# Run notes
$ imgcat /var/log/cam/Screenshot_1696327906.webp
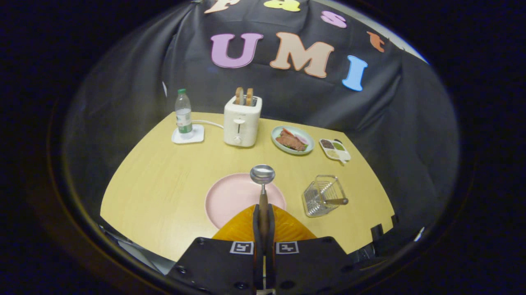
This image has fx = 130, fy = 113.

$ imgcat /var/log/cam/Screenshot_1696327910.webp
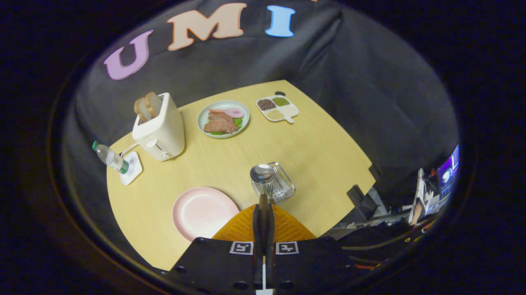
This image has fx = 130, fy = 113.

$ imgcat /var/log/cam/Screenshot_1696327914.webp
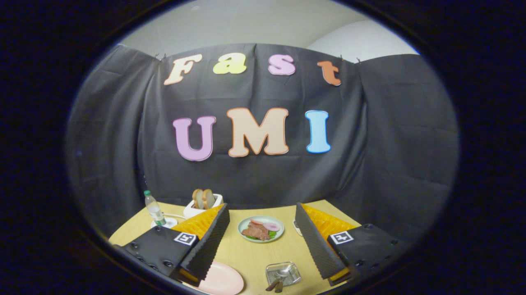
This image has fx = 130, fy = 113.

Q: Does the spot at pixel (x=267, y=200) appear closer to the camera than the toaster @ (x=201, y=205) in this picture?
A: Nope
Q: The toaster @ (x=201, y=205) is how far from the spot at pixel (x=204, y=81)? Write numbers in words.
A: Eighty-seven centimetres
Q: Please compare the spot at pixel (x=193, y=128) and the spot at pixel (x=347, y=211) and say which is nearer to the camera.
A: The spot at pixel (x=193, y=128)
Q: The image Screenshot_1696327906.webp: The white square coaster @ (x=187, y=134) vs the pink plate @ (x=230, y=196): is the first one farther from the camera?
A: Yep
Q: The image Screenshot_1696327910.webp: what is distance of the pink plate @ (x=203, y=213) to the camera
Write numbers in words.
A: Thirty-one centimetres
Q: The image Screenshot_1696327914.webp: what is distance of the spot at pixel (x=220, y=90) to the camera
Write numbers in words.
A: Seventy-five centimetres
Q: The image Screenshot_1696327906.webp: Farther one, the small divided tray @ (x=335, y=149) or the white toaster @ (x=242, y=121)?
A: The small divided tray
